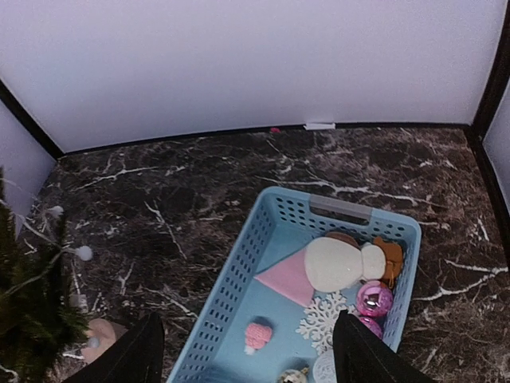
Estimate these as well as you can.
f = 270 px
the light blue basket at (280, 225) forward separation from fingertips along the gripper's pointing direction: 11.4 inches
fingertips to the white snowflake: 10.6 inches
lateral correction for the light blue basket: 1.9 inches to the right
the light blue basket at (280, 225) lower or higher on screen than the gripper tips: higher
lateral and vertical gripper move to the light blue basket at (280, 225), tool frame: 1.9 inches to the right and 5.4 inches down
